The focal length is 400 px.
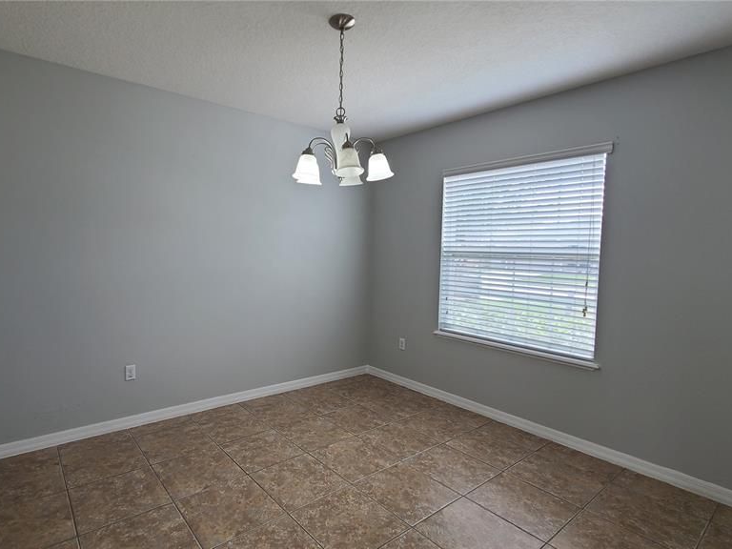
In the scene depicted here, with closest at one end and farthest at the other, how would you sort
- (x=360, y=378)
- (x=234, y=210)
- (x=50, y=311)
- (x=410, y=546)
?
(x=410, y=546) < (x=50, y=311) < (x=234, y=210) < (x=360, y=378)

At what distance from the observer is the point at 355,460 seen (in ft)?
8.67

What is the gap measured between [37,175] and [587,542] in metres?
3.78

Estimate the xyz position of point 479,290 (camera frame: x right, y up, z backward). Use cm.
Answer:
(96, -14, -359)

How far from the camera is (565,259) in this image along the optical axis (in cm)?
306

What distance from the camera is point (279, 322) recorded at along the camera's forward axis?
3772 mm

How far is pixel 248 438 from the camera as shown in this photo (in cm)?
283

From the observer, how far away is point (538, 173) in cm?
319

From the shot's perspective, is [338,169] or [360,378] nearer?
[338,169]

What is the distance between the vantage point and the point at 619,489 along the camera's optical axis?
2.52m

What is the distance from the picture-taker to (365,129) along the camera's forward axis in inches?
156

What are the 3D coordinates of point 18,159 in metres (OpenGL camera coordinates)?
(-2.25, 0.74, -2.34)

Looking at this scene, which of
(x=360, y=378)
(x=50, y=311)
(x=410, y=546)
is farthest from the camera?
(x=360, y=378)

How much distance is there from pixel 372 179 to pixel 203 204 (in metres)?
1.65

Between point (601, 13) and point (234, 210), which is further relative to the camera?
point (234, 210)

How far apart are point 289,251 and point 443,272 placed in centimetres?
148

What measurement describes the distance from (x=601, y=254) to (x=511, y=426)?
149 centimetres

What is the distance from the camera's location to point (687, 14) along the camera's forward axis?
2.13 metres

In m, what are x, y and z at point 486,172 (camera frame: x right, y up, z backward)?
(0.99, 0.87, -3.51)

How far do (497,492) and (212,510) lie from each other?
5.27 ft

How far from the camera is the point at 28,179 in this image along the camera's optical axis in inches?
93.5

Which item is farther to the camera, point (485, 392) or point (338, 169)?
point (485, 392)

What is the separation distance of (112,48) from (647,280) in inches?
143
